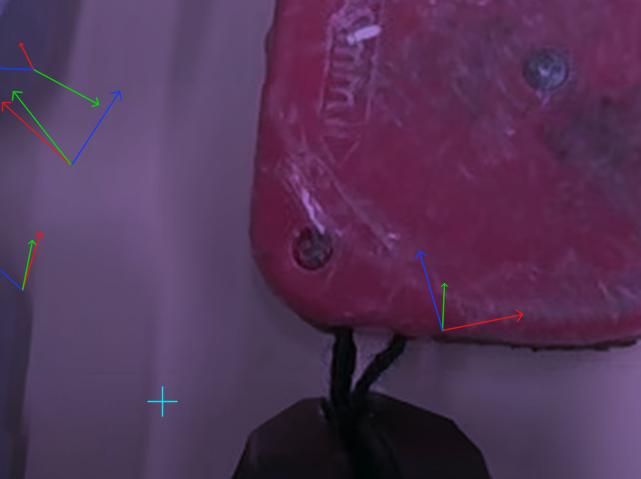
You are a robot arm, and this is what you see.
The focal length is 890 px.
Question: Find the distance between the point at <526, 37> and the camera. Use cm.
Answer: 9.6 cm

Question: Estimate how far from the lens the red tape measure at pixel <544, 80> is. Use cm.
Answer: 9.6 cm

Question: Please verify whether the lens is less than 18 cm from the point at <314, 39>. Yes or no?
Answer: yes

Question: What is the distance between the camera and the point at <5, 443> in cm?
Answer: 10.3 cm

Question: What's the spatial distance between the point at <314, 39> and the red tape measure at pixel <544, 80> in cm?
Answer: 2.4 cm

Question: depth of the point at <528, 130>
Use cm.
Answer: 9.5 cm

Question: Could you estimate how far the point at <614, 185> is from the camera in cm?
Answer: 9.5 cm

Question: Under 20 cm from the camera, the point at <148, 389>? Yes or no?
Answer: yes

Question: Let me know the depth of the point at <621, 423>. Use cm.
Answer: 10.0 cm

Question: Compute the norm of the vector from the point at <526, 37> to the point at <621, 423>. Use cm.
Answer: 4.3 cm

